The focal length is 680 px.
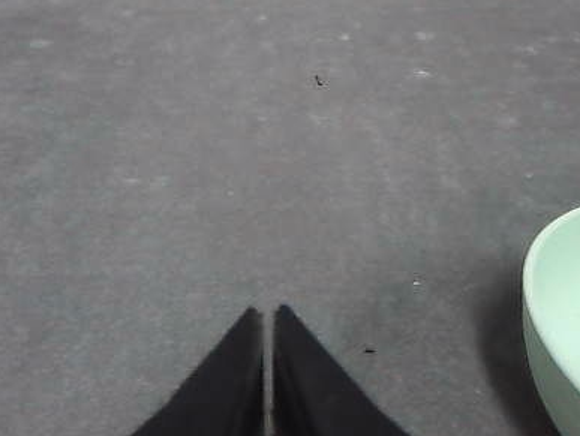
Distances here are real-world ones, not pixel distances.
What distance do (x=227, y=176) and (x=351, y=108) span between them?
0.112 metres

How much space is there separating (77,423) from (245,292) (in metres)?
0.088

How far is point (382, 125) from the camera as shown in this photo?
430mm

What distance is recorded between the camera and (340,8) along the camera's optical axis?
1.962 feet

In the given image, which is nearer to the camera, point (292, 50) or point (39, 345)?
point (39, 345)

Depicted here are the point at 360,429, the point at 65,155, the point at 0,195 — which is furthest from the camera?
the point at 65,155

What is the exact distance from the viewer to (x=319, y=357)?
103 mm

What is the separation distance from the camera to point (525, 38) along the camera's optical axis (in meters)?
0.550

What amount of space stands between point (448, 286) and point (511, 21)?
1.157 feet

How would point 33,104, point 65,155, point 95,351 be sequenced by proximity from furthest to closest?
point 33,104 → point 65,155 → point 95,351

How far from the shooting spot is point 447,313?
29.9 centimetres

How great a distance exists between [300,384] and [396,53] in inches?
18.05

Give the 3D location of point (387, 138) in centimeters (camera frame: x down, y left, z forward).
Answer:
(-4.9, -6.0, 41.6)

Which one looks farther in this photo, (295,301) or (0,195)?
(0,195)

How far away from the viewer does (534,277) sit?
24.2cm

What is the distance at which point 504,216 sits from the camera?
0.355m

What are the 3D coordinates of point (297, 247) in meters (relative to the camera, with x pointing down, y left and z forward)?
(0.014, -0.004, 0.330)

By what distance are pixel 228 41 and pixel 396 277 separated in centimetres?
29.2

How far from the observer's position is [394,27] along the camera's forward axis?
563 mm

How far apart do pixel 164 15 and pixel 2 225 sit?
11.84 inches

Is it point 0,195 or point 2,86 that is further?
point 2,86

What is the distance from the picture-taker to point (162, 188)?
0.368 meters

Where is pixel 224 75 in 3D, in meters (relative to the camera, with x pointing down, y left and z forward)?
(-0.102, 0.047, 0.481)
